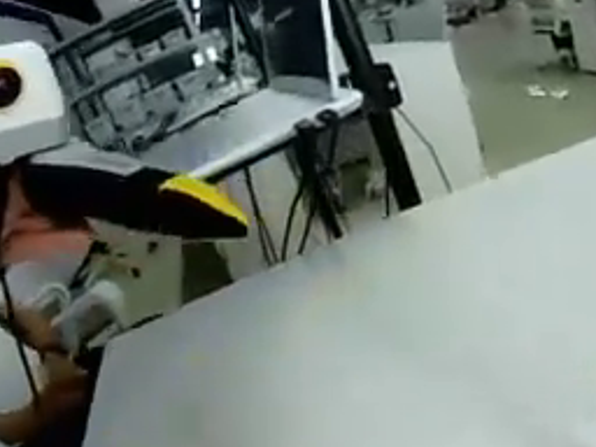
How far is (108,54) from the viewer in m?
4.531

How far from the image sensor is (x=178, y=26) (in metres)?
4.608

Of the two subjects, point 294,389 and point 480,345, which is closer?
point 480,345

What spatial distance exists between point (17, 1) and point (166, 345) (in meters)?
4.540

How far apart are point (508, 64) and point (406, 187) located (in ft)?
14.339

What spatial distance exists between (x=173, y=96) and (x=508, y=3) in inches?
137.22

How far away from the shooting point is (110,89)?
4.612 meters

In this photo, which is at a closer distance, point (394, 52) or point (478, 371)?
point (478, 371)

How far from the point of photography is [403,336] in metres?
0.358

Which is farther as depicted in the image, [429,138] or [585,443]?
[429,138]

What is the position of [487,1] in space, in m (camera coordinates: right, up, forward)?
(1.968, 2.452, 4.589)

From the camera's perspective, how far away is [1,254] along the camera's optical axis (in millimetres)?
238

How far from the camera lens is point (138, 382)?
429mm

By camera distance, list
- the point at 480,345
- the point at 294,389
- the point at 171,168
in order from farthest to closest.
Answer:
the point at 171,168 > the point at 294,389 > the point at 480,345

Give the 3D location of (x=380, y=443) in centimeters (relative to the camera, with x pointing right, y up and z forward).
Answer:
(5.1, -13.2, 27.3)

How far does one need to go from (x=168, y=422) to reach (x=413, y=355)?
0.661 ft

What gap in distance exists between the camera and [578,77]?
11.626 feet

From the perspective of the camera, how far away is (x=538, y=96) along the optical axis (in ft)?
11.058

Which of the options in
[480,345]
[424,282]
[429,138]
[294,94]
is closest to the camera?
[480,345]

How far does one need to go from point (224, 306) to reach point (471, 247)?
0.257 metres

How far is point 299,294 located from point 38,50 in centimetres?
33.2

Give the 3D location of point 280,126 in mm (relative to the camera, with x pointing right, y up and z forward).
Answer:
(-17, 94, 467)

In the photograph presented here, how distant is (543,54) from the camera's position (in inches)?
159.93
